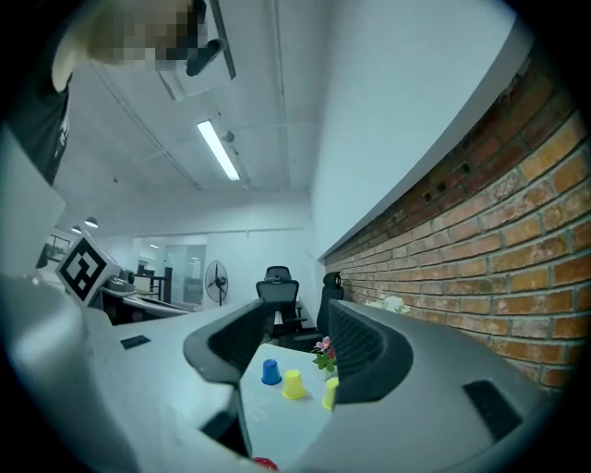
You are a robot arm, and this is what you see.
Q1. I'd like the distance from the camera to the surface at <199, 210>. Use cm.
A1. 323.2 cm

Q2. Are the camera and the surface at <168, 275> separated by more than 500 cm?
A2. No

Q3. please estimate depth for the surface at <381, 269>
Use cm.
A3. 78.9 cm

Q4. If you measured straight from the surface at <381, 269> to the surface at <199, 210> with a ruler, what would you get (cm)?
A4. 401.3 cm

